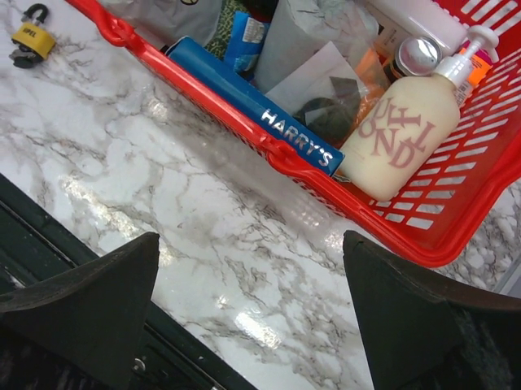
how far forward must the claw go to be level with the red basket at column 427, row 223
~7.2 centimeters.
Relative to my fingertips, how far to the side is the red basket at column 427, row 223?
Right 14.5 centimeters.
